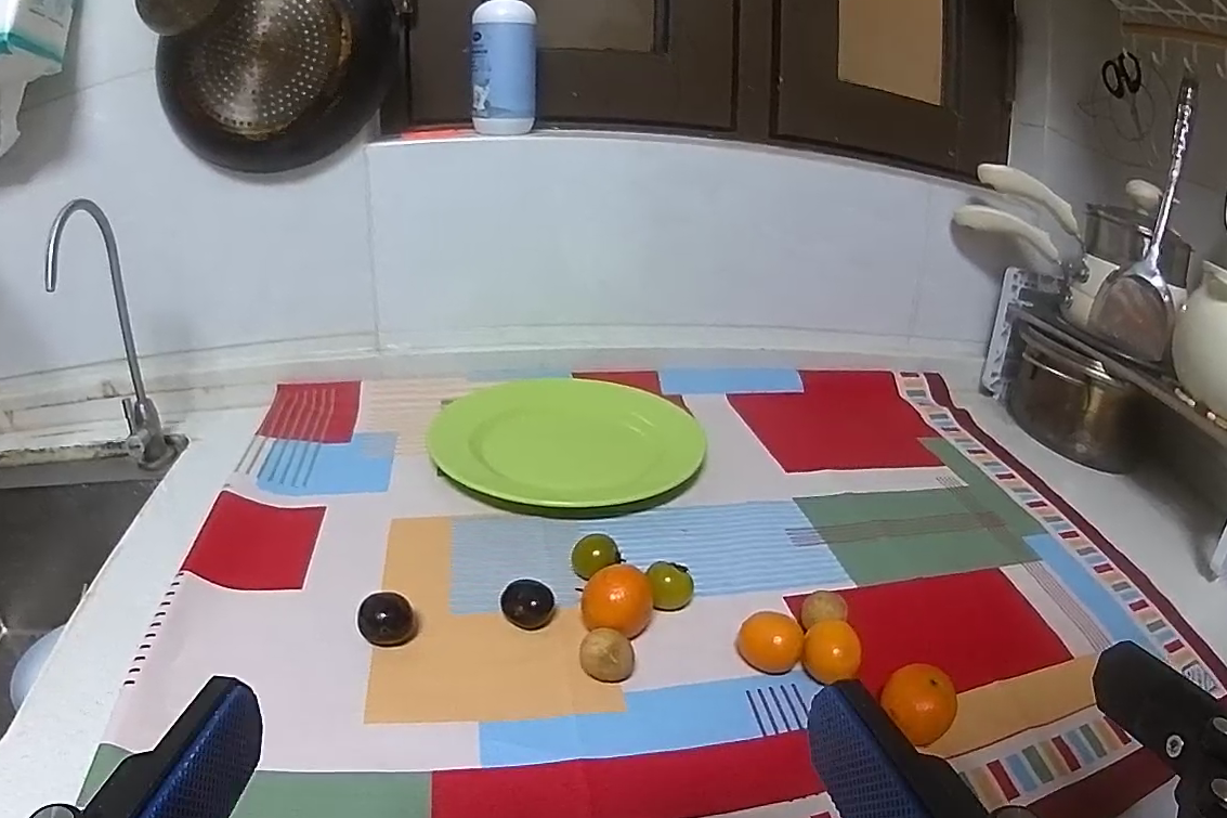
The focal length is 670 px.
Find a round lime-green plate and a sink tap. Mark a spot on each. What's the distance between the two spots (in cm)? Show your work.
Round lime-green plate: at (551, 445), depth ≈ 53.4 cm
Sink tap: at (148, 445), depth ≈ 54.8 cm
Offset in the image plane ≈ 37.6 cm
Depth offset = 54.8 - 53.4 = 1.4 cm
Straight-line distance = √(offset in the image plane² + depth offset²) = √(37.6² + 1.4²) = 37.6 cm
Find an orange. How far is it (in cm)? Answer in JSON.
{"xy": [918, 695], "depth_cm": 26.9}
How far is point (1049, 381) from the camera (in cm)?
54.6
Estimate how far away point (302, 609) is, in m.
0.368
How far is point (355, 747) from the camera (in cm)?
28.7
